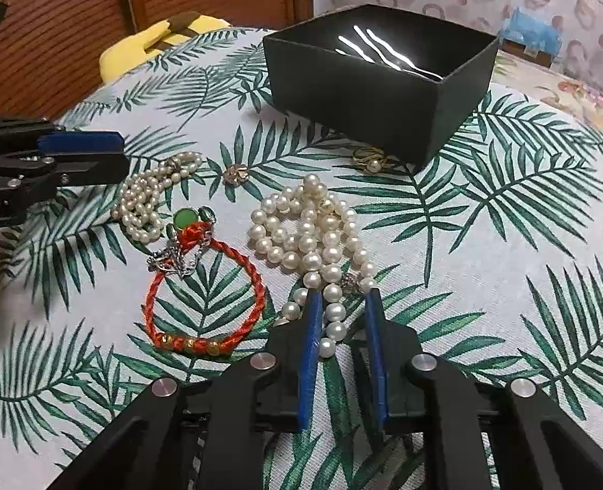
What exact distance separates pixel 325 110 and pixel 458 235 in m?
0.12

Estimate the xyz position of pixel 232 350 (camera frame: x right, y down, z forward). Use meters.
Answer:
(-0.029, 0.043, 0.124)

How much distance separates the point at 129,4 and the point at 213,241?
2.995ft

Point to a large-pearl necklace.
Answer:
(311, 234)

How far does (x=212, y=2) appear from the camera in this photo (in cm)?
82.8

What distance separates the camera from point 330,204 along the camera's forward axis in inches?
5.76

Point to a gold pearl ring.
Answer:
[371, 161]

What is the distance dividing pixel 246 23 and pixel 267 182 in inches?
45.40

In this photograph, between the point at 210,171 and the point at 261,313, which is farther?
the point at 210,171

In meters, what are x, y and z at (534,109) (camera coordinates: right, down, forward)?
(0.194, -0.113, 0.201)

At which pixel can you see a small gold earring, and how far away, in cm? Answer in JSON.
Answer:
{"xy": [235, 174], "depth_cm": 18.4}

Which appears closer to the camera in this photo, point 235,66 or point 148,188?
point 148,188

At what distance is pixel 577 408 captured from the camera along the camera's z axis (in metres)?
0.09

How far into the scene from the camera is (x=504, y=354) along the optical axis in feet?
0.35

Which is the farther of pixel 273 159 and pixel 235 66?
pixel 235 66

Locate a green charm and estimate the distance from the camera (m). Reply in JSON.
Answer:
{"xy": [185, 219], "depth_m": 0.167}

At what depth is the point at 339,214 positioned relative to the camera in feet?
0.48

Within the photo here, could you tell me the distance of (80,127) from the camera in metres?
0.27

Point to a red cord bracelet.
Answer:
[206, 287]

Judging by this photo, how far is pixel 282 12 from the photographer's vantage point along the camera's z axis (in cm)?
110.1

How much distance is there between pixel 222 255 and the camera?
0.15 m

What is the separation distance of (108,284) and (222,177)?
0.09 meters
